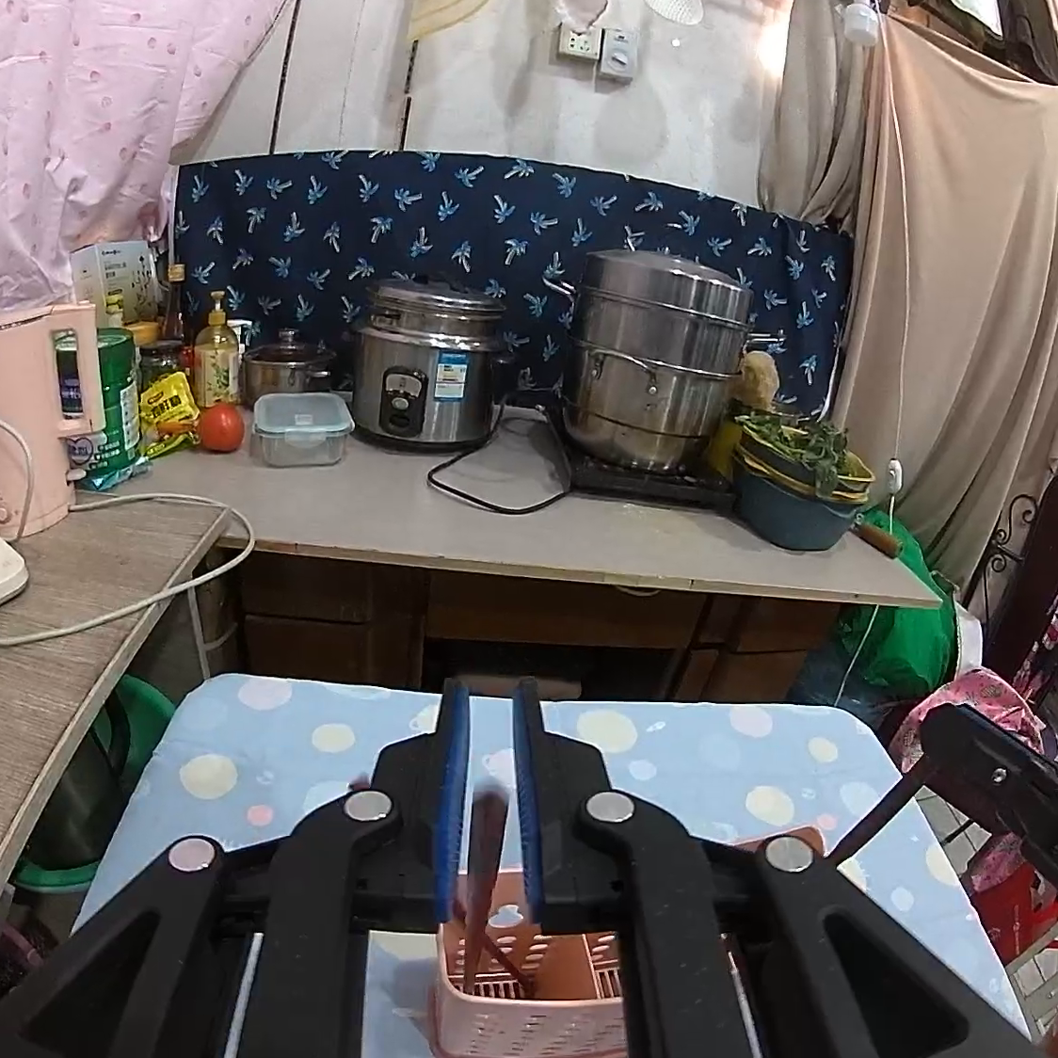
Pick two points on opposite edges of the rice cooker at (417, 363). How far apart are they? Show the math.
Real span ≈ 22.8 cm
Edge pixels: (355, 360), (497, 367)
Span in pixels = √((497 - 355)² + (367 - 360)²) = 142 px
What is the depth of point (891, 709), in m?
0.931
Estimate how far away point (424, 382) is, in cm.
85.5
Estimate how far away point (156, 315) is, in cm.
98.7
